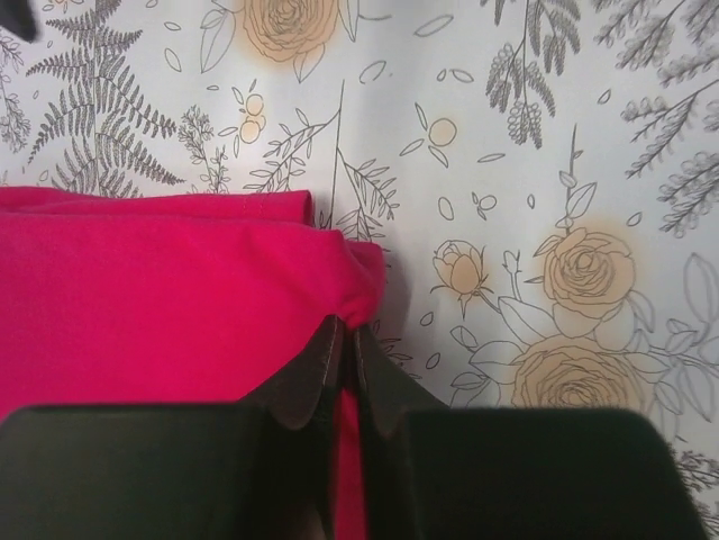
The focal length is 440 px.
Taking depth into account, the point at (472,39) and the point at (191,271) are 128 mm apart.
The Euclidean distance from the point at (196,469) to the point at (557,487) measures 25 mm.
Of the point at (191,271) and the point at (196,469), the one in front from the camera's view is the point at (196,469).
